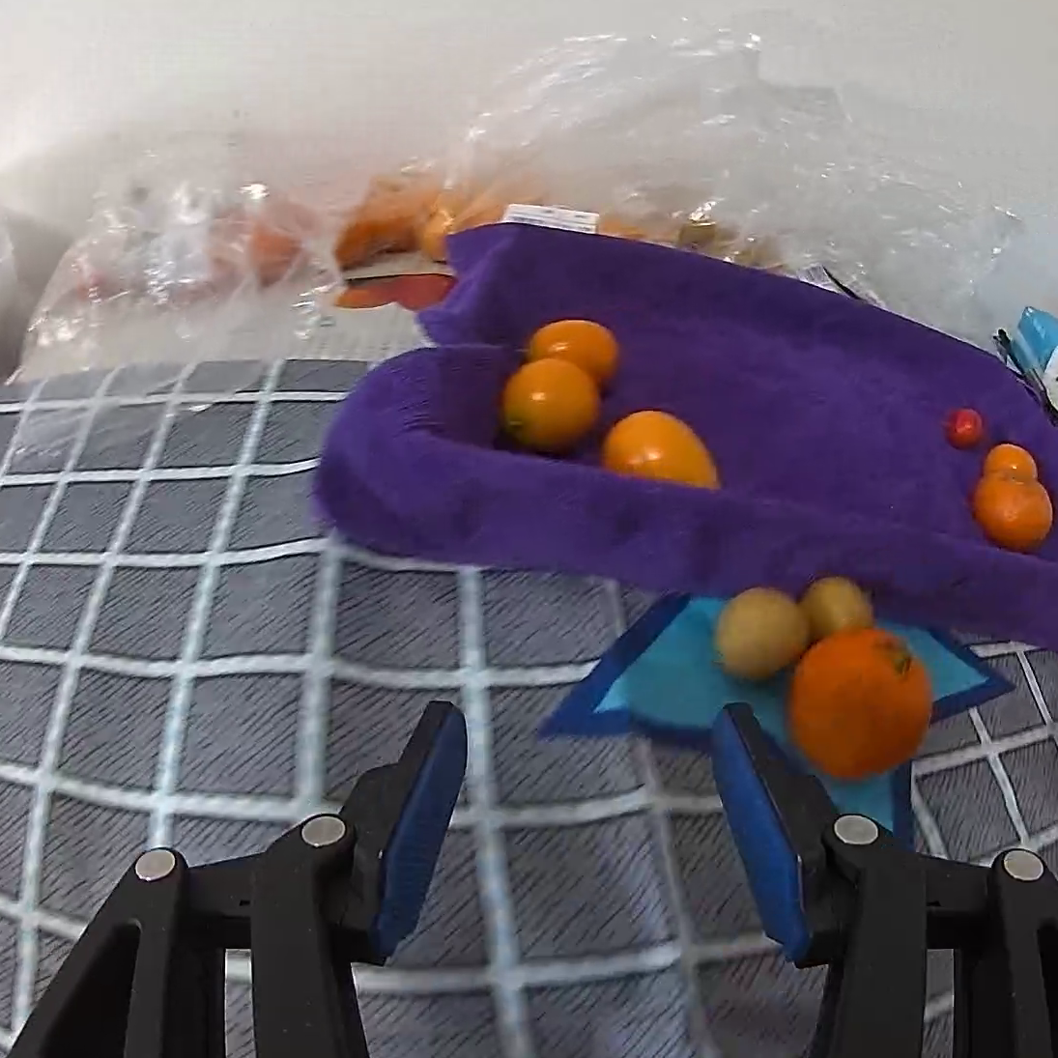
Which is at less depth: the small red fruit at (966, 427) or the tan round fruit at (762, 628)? the tan round fruit
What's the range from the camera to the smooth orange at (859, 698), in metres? roughly 0.134 m
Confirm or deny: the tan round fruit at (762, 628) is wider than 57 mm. nope
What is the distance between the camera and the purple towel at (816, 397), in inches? roughly 10.9 in
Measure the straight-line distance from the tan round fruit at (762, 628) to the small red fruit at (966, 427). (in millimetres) roughly 211 mm
